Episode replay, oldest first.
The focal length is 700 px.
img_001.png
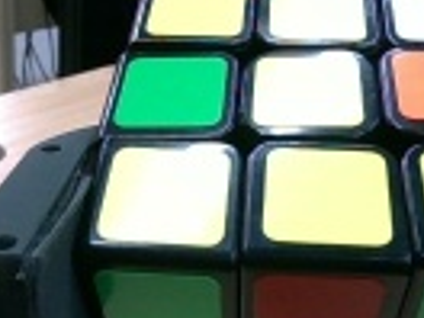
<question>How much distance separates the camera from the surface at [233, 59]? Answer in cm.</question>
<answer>about 11.1 centimeters</answer>
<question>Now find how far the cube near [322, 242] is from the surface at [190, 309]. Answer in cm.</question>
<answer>about 1.9 centimeters</answer>
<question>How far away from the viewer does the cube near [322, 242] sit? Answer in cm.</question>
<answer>about 8.1 centimeters</answer>
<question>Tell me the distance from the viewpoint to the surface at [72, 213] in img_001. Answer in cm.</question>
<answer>about 8.4 centimeters</answer>
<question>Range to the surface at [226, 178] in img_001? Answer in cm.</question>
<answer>about 8.9 centimeters</answer>
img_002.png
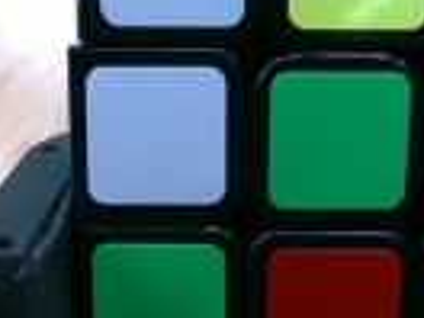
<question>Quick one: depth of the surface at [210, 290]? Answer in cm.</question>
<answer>about 8.4 centimeters</answer>
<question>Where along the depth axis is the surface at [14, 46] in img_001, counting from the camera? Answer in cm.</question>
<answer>about 192.7 centimeters</answer>
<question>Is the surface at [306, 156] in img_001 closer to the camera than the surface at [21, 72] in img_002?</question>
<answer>yep</answer>
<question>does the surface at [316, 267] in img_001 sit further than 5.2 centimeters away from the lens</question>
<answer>yep</answer>
